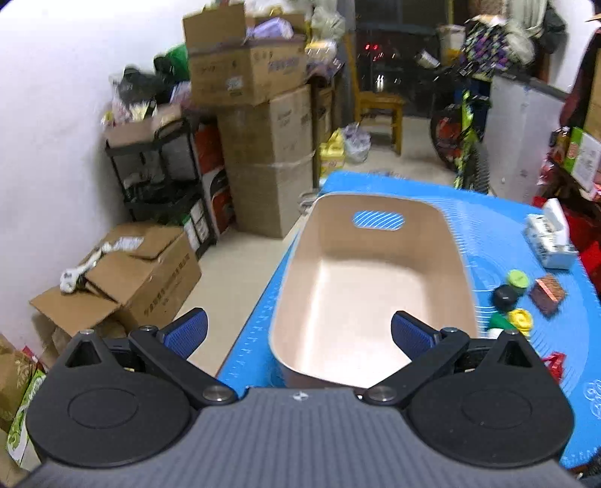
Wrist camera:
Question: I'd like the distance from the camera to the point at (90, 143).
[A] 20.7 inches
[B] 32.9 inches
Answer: B

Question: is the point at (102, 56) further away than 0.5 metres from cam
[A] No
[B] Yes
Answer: B

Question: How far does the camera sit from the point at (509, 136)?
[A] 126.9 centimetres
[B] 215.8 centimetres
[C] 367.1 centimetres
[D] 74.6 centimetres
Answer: A

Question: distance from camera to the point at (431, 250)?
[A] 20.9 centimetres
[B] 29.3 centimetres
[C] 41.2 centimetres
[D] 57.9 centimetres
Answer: C

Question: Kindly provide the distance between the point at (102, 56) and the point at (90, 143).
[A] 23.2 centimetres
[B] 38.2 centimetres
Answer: B

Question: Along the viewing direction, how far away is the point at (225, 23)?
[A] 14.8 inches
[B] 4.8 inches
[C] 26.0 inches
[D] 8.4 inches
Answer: C

